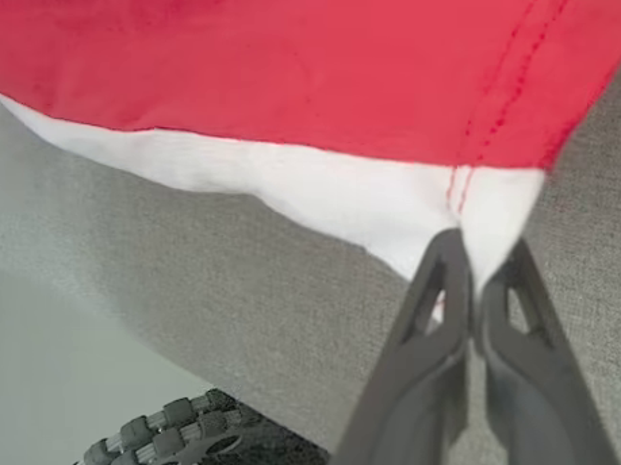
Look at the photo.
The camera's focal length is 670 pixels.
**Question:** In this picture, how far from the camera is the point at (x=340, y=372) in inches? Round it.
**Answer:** Approximately 9 inches

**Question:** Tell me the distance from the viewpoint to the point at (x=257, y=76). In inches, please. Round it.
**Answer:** Approximately 8 inches

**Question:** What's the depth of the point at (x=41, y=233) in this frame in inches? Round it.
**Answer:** Approximately 14 inches

